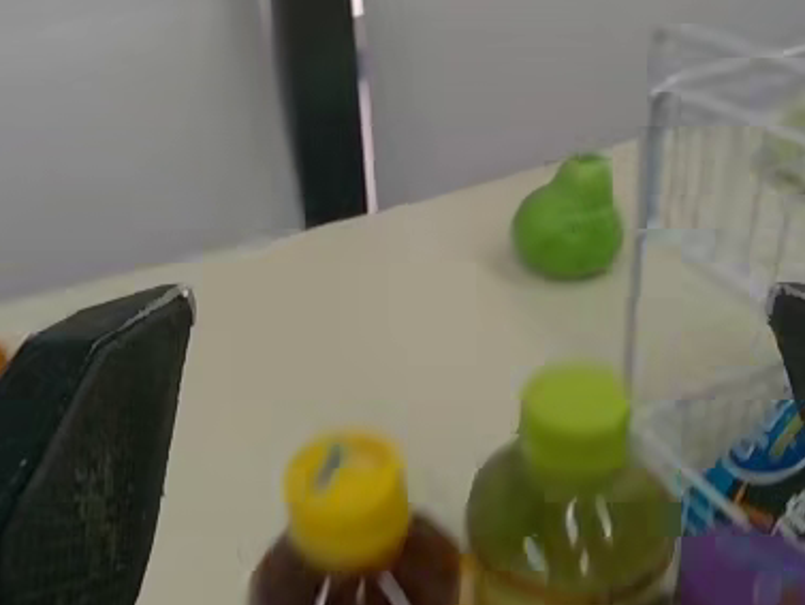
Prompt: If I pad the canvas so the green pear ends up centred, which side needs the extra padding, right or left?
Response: right

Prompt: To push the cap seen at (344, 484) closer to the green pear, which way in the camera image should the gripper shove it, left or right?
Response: right

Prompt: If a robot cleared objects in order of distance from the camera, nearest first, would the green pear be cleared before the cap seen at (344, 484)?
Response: no

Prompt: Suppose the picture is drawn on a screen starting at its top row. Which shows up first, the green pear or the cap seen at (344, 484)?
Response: the green pear

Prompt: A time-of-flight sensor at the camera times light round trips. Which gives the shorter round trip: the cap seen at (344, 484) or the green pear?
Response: the cap

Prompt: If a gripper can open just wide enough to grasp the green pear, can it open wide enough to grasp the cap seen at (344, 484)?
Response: yes

